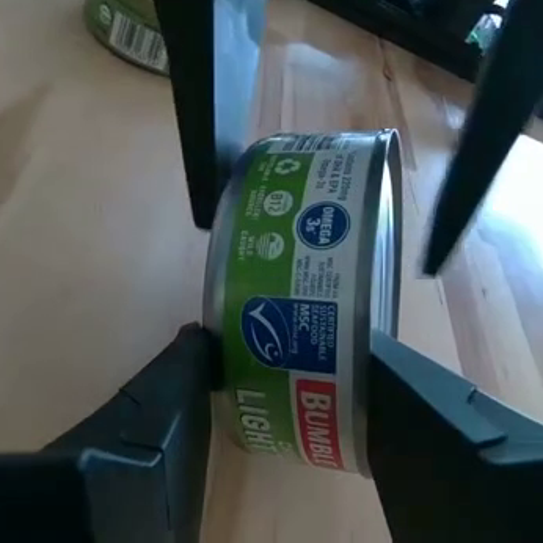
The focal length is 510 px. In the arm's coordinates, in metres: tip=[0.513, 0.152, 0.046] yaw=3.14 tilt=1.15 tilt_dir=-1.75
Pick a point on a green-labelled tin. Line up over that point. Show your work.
Green-labelled tin: at (308, 320)
Going straight down, the gripper lands at: (292, 348)
Offset right in the image: about -0.005 m (measured parallel to the ground, though from here the point appears right of the landing spot)
Offset up in the image: about -0.005 m (measured parallel to the ground, though from here the point appears above the landing spot)
Image right, in the arm's axes = (cos(yaw), sin(yaw)) = (cos(3.14), sin(3.14)) = (-1.000, 0.002)
Image up, in the arm's axes = (-sin(yaw), cos(yaw)) = (-0.002, -1.000)
Move = offset right * image right + offset up * image up = -0.005 * (-1.000, 0.002) + (-0.005) * (-0.002, -1.000) = (0.005, 0.005) m
Target = tip + move = (0.513, 0.152) + (0.005, 0.005) = (0.518, 0.157) m
Distance to move = sqrt(0.005^2 + 0.005^2) = 0.007 m
Already lined up (within 0.02 m)? 0.007 < 0.02, so yes
